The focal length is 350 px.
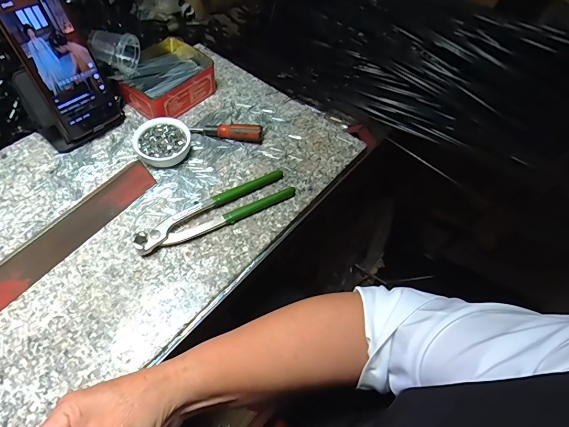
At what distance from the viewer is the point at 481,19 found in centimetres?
53.4

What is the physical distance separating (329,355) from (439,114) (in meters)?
0.39

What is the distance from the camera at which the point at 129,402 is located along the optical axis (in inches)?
9.49

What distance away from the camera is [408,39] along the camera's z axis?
0.54 m

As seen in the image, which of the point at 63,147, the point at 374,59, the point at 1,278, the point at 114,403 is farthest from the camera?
the point at 374,59

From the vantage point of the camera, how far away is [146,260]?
38.0cm

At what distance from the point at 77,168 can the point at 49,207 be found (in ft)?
0.21

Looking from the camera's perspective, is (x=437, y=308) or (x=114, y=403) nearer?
(x=114, y=403)

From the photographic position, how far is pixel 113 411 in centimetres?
23.7

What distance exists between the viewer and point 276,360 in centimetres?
30.1

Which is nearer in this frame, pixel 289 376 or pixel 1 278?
pixel 289 376

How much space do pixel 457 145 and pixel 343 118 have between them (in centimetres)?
17.2

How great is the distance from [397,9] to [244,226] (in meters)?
0.45

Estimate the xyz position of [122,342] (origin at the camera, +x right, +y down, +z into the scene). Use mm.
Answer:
(-158, 126, 331)

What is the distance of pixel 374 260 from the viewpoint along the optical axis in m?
0.97

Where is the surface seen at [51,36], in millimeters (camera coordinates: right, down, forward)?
(-272, -206, 388)

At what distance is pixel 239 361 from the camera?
0.29 metres

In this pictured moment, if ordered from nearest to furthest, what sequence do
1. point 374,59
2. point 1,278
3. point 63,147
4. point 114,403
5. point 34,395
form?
1. point 114,403
2. point 34,395
3. point 1,278
4. point 63,147
5. point 374,59

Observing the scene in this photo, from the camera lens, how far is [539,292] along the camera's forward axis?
1299mm

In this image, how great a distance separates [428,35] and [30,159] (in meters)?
0.59

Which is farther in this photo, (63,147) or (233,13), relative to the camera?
(233,13)

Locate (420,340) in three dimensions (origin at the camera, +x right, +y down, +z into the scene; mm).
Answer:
(106, 100, 286)

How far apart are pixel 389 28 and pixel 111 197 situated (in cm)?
46.9
